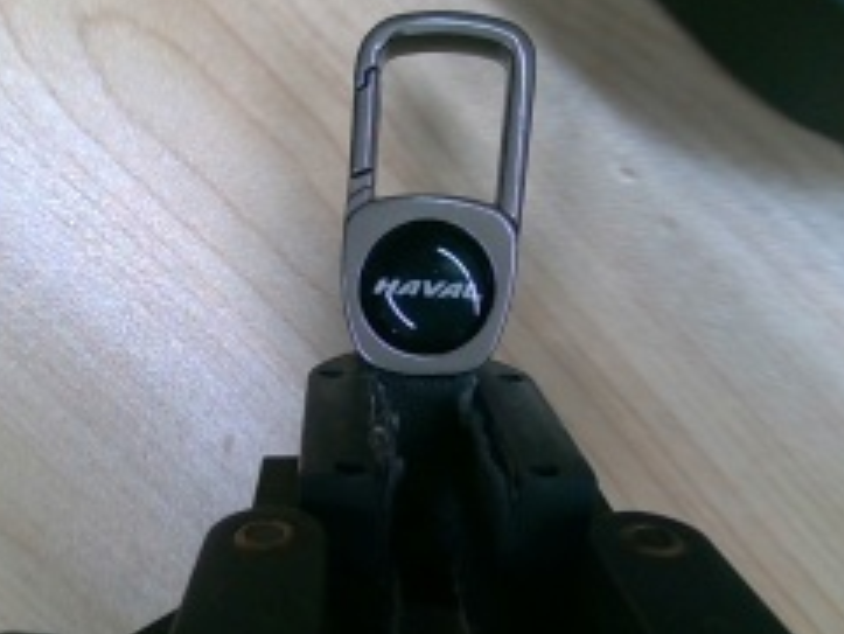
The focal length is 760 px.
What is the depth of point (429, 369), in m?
0.091
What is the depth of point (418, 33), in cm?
8.3
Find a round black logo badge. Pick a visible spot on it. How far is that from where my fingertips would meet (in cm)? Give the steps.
Where the fingertips would meet: at (412, 436), depth ≈ 11.2 cm
Round black logo badge: at (429, 271), depth ≈ 8.8 cm
Forward = object depth - fingertip depth = 8.8 - 11.2 = -2.4 cm
Right of the fingertips ≈ 0.0 cm
Down from the fingertips ≈ -2.0 cm
Straight-line distance = √(forward² + right² + down²) = √((-2.4)² + 0.0² + (-2.0)²) = 3.1 cm
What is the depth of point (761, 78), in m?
0.103
